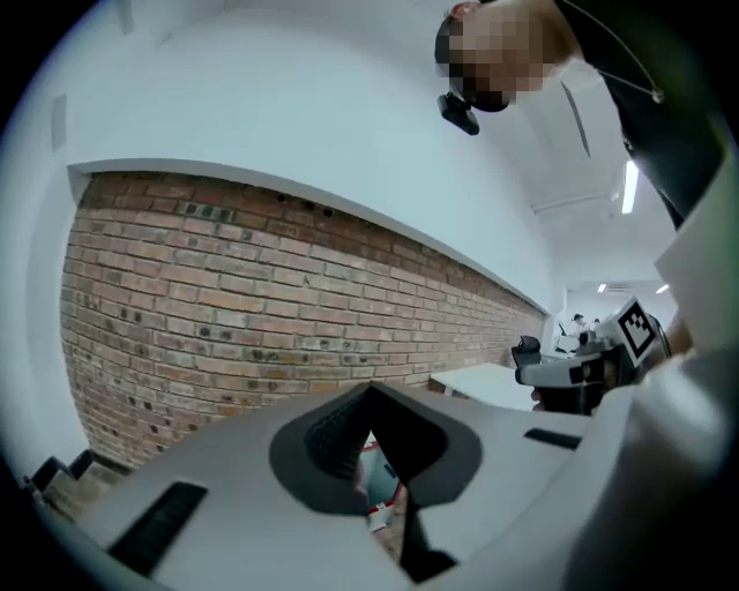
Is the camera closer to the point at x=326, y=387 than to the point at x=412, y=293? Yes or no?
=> yes
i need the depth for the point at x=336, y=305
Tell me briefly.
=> Roughly 67.9 cm from the viewpoint.
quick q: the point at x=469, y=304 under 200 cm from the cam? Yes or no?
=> yes
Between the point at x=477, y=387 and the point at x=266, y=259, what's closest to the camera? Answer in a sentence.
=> The point at x=266, y=259 is nearer the lens.
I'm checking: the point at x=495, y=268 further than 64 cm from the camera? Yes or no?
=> yes
